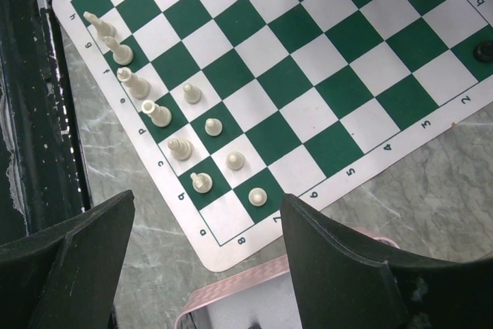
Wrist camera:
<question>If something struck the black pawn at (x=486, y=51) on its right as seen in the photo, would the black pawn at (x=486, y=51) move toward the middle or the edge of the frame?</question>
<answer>the middle</answer>
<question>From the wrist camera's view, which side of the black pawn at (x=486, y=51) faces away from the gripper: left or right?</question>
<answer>right</answer>
